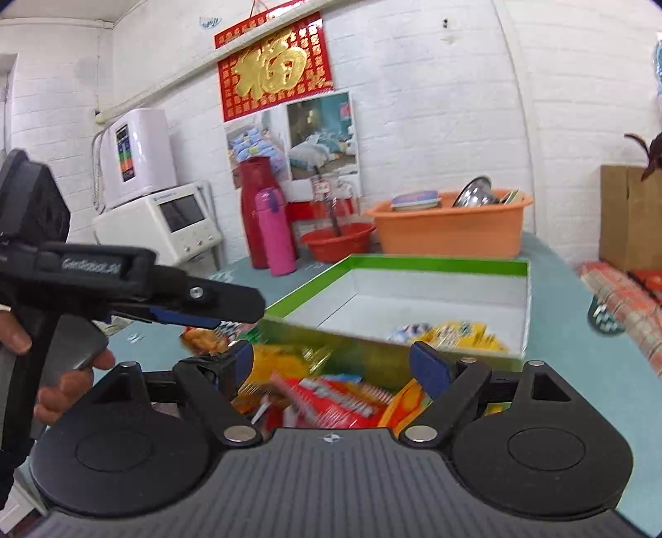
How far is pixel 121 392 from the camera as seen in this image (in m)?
0.069

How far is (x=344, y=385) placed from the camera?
245 millimetres

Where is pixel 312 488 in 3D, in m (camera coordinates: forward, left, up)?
(0.042, 0.003, -0.037)

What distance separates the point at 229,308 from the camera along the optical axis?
15.1 centimetres

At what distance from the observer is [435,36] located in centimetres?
57.4

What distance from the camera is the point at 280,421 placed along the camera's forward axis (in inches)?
8.90

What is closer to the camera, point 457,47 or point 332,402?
point 332,402

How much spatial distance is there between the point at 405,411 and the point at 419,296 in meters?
0.262

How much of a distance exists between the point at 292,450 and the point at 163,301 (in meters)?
0.103

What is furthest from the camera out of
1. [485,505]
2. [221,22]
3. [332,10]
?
[221,22]

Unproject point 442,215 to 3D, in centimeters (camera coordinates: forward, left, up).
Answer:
(48.6, -18.2, 8.8)

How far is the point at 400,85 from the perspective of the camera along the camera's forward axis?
655 millimetres

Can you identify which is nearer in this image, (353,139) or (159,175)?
(353,139)

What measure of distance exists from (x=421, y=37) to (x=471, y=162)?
347 mm

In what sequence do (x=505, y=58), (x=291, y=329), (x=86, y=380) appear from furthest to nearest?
(x=505, y=58)
(x=291, y=329)
(x=86, y=380)

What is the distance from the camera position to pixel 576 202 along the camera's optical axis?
0.593m

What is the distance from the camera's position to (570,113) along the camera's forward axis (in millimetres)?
522

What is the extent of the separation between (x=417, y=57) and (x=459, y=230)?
0.473 meters

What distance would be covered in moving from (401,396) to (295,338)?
0.136 metres

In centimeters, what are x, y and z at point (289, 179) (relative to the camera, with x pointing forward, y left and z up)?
(81.3, 11.8, 24.3)

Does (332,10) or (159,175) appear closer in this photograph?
(332,10)

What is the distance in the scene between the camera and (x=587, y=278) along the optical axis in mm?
542

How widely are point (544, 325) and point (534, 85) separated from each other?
611 millimetres
